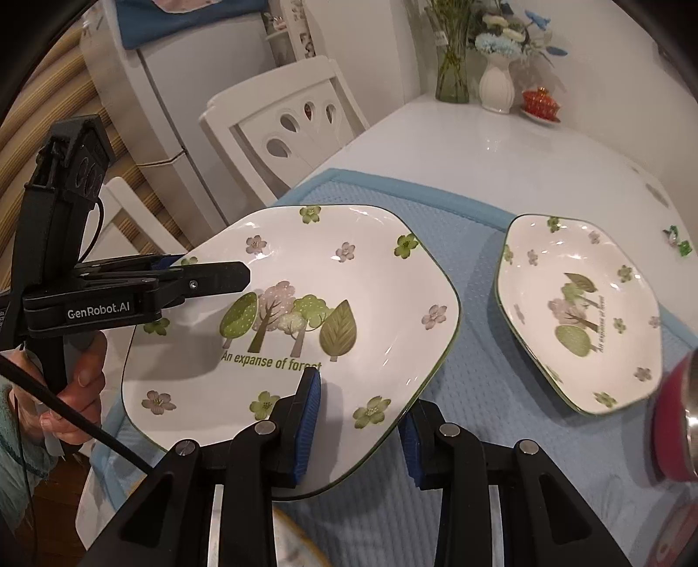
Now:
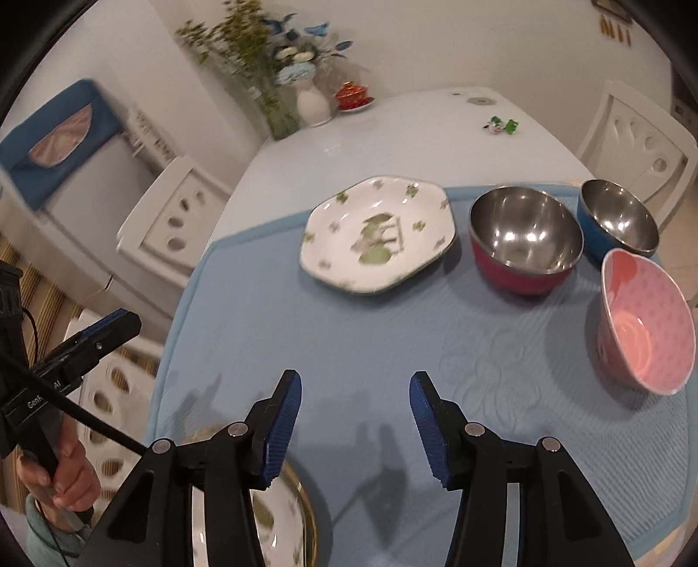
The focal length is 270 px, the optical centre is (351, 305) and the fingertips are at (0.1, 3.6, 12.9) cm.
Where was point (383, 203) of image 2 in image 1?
[587, 263]
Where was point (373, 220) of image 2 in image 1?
[576, 280]
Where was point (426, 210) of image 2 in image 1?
[632, 311]
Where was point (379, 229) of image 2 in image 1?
[582, 300]
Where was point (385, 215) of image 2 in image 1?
[589, 283]
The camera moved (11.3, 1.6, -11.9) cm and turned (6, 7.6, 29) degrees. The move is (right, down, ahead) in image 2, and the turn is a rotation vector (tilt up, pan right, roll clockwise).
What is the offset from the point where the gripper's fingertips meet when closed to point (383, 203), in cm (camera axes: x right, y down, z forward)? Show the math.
Match in image 1: (587, 263)
Lens distortion: too large to triangulate
Depth by eye ≈ 32.3 cm
Right of the camera ≈ 4.0 cm
Down from the camera ≈ -12.8 cm
Offset = (right, down, depth) - fingertips = (4.0, -12.8, 32.3) - (0.1, 3.6, 12.9) = (3.9, -16.4, 19.4) cm
Would closing now pinch that exact spot? no
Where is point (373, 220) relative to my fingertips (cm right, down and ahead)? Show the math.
Match in image 1: (576, 280)
Lens distortion: too large to triangulate
Depth by eye ≈ 31.6 cm
Right of the camera ≈ 2.7 cm
Down from the camera ≈ -10.3 cm
Offset = (right, down, depth) - fingertips = (2.7, -10.3, 31.6) - (0.1, 3.6, 12.9) = (2.6, -13.9, 18.7) cm
Would closing now pinch that exact spot? no
